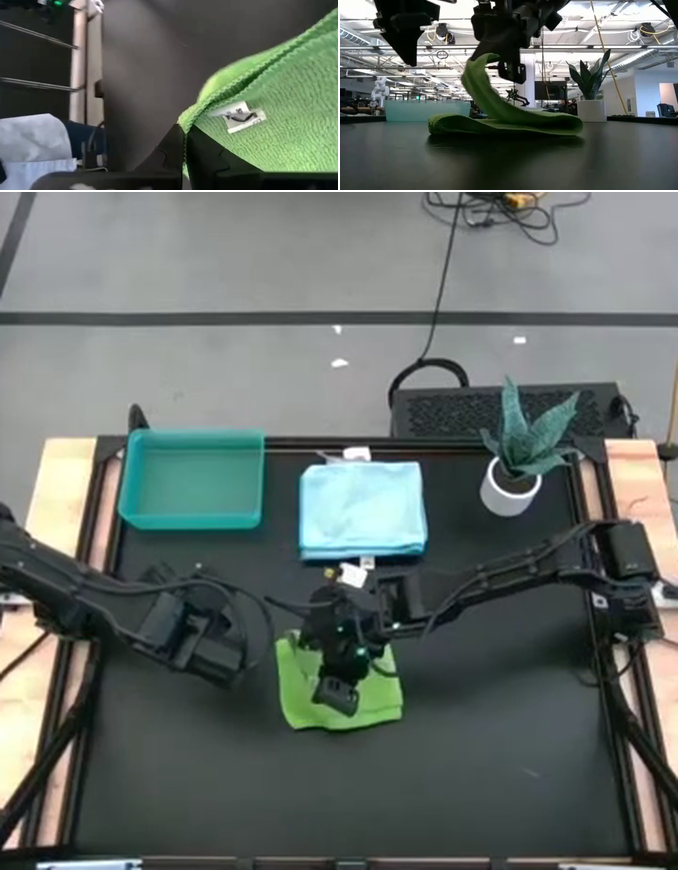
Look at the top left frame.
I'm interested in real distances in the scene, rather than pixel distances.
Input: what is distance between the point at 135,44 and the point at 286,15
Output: About 201 millimeters
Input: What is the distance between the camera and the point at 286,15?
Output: About 170 millimeters
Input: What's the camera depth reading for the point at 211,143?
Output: About 78 millimeters
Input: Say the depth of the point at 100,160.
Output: About 299 millimeters
